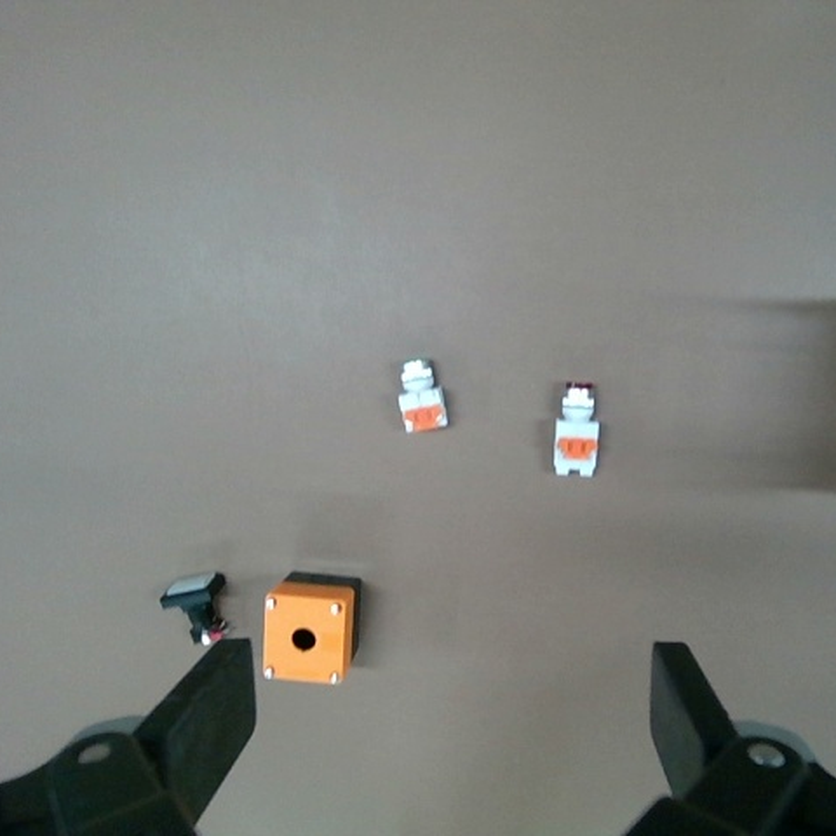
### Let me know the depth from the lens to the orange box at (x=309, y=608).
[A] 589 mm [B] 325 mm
A

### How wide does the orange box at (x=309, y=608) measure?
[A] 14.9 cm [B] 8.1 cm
B

